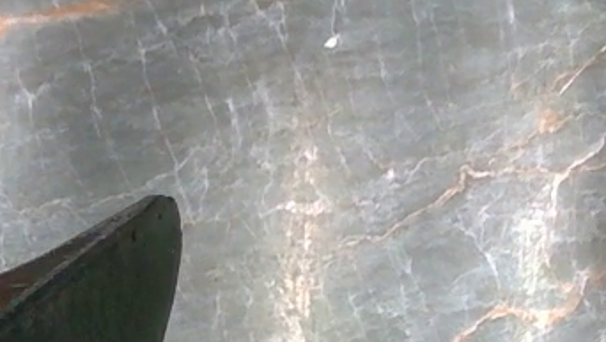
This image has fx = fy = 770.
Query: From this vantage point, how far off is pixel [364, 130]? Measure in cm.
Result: 30.4 cm
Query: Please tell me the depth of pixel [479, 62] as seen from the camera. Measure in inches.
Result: 12.3 in
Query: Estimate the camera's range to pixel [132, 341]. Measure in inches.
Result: 5.1 in
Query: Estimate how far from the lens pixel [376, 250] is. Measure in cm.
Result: 31.4 cm
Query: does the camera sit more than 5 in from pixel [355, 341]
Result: yes
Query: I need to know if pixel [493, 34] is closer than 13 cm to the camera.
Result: no
